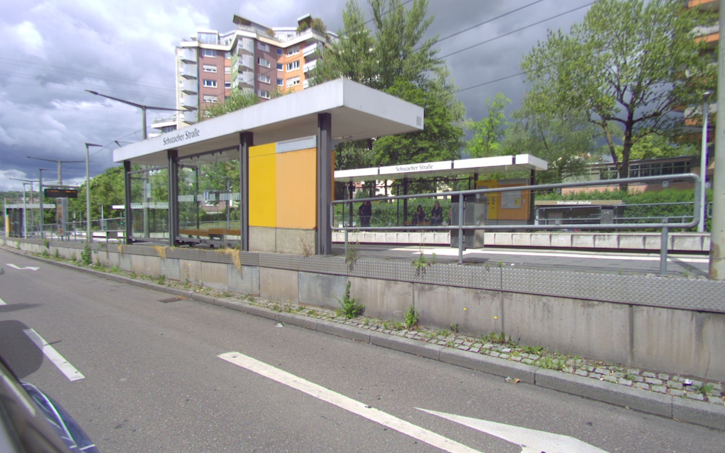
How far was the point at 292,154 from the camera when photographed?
6674mm

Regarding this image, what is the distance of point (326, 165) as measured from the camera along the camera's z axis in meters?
6.15

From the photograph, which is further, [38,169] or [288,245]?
[38,169]

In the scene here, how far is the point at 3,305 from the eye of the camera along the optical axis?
765 cm

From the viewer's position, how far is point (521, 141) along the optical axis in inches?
1411

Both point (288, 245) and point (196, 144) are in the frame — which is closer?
point (288, 245)

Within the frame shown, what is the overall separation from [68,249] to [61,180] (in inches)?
1443

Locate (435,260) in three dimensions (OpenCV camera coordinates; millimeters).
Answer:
(961, 439, 4991)

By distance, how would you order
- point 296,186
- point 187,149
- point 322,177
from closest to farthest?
point 322,177 < point 296,186 < point 187,149

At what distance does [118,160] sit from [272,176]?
8.24 m

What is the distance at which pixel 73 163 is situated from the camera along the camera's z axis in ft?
152

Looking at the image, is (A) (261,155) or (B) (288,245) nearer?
(B) (288,245)

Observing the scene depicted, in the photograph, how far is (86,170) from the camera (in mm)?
15444

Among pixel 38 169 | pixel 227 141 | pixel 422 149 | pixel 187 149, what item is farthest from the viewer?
pixel 422 149

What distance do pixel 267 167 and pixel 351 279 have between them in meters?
2.87

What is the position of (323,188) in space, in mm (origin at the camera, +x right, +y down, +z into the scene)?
(-658, -605, 6240)

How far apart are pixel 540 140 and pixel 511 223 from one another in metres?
33.0

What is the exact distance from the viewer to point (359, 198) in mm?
5779

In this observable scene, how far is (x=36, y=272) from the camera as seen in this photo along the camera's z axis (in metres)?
14.2

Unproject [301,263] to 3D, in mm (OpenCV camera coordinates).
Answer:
(-1064, 626, 6499)

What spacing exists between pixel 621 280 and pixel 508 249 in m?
2.70

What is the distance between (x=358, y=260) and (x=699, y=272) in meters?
3.78

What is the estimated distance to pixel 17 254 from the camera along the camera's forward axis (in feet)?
83.0
